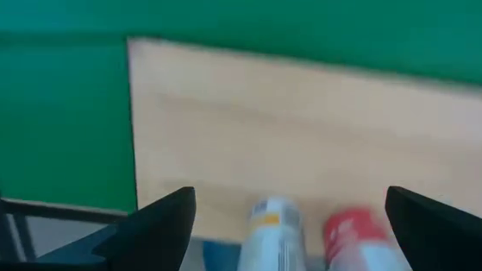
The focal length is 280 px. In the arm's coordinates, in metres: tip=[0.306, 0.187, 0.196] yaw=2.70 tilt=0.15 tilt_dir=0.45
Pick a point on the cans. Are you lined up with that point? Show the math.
Cans: pixel (274, 250)
Where the gripper would land: (301, 98)
Offset right in the picture ≈ -0.014 m
Offset up in the picture ≈ -0.094 m
Picture right, in the arm's axes = (cos(yaw), sin(yaw)) = (cos(2.70), sin(2.70)) = (-0.904, 0.427)
Picture up, in the arm's axes = (-sin(yaw), cos(yaw)) = (-0.427, -0.904)
Move = offset right · picture right + offset up · picture up = -0.014 · (-0.904, 0.427) + (-0.094) · (-0.427, -0.904) = (0.053, 0.079) m
Goal = tip + move = (0.306, 0.187) + (0.053, 0.079) = (0.359, 0.266) m
Distance to move = √(0.053² + 0.079²) = 0.095 m
Lined up (within 0.02 m)? 0.095 ≥ 0.02, so no
